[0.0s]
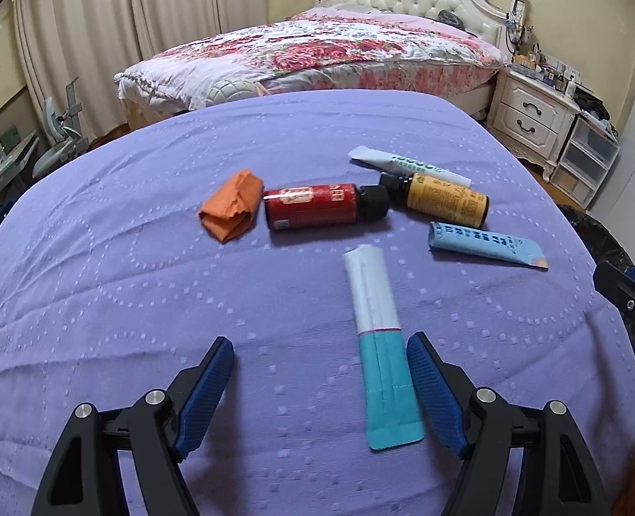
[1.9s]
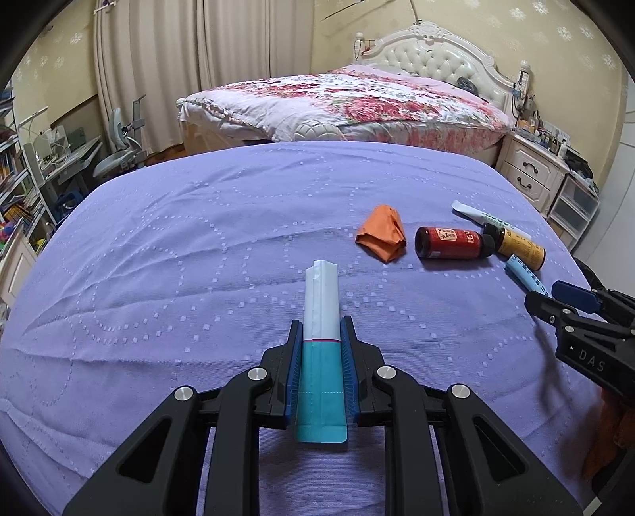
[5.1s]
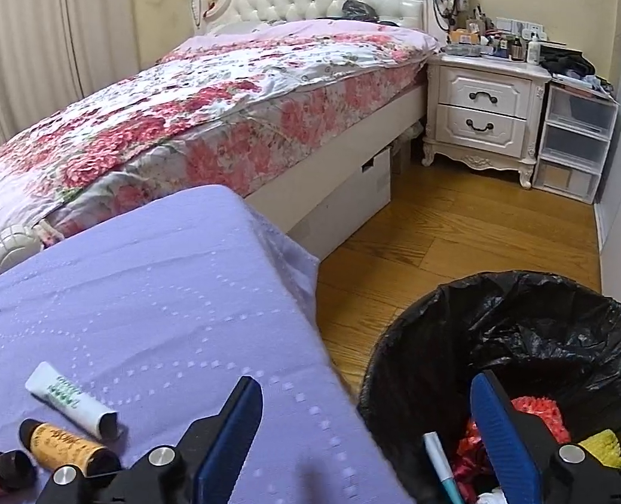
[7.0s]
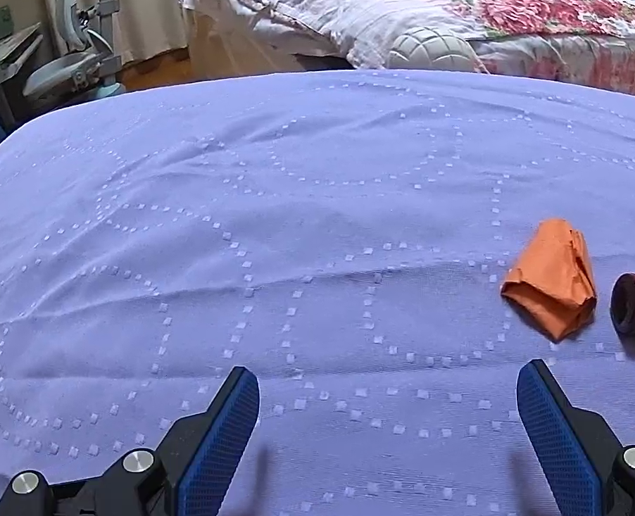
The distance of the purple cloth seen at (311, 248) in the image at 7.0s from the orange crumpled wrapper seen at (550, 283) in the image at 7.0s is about 102 mm.
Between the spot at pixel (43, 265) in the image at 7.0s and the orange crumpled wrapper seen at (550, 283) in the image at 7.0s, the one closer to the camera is the orange crumpled wrapper seen at (550, 283) in the image at 7.0s.
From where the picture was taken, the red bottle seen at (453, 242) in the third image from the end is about 162 mm away.
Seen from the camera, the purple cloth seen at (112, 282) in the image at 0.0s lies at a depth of 144 mm.
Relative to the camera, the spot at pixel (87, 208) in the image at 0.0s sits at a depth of 200 mm.
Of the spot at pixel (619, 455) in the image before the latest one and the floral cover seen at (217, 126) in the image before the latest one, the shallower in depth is the spot at pixel (619, 455) in the image before the latest one.
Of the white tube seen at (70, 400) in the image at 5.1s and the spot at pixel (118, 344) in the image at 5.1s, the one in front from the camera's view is the white tube seen at (70, 400) in the image at 5.1s.
